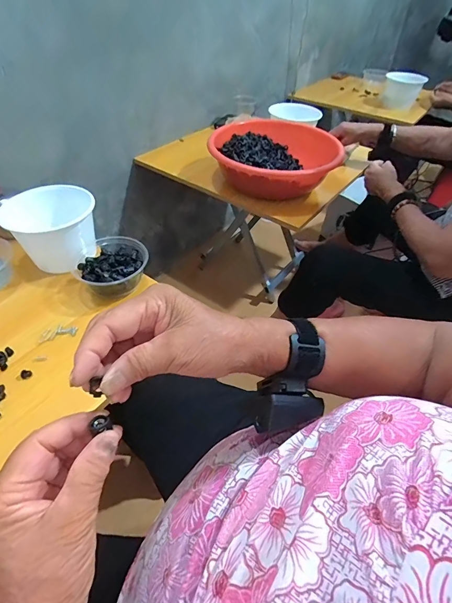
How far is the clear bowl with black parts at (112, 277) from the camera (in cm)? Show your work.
Edge pixels: (137, 240), (95, 293)
Real size: about 12.8 cm
Apparent size = sqrt((137 - 95)^2 + (293 - 240)^2) = 68 px
Focal length: about 330 px
Distance from the camera = focal length * real size / apparent size = 330 * 12.8 / 68 = 62.1 cm
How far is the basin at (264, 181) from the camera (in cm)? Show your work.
Edge pixels: (207, 141), (344, 160)
Real size: about 38.0 cm
Apparent size = sqrt((344 - 207)^2 + (160 - 141)^2) = 138 px
Distance from the camera = focal length * real size / apparent size = 330 * 38.0 / 138 = 90.9 cm
